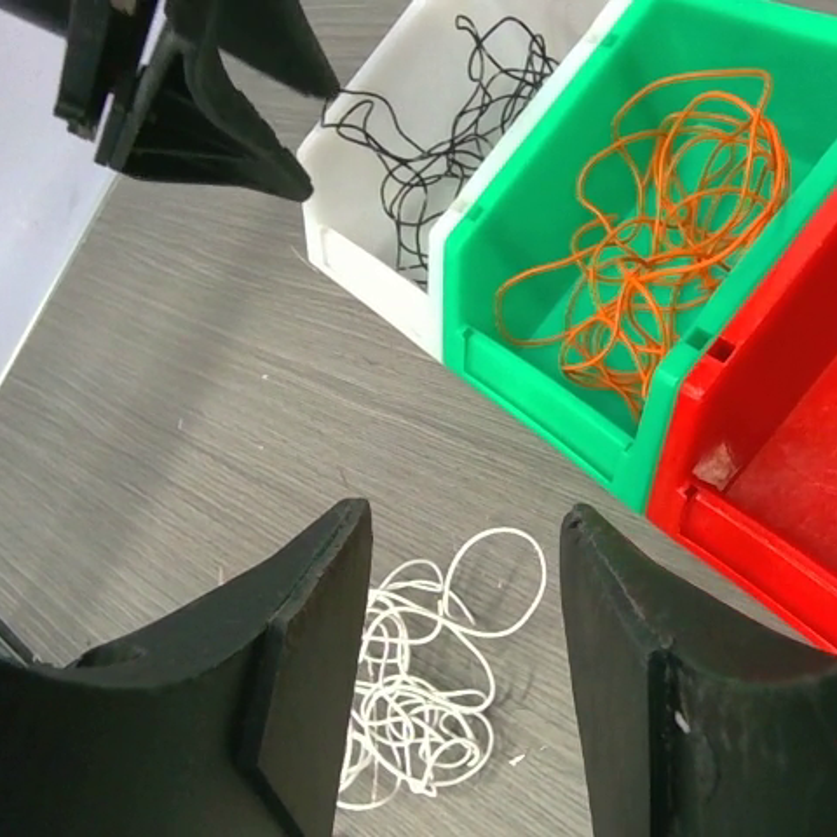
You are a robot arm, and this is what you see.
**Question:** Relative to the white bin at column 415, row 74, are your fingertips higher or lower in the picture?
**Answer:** Lower

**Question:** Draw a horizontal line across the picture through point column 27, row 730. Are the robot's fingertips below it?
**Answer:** Nope

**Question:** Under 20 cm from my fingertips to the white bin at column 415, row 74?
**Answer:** Nope

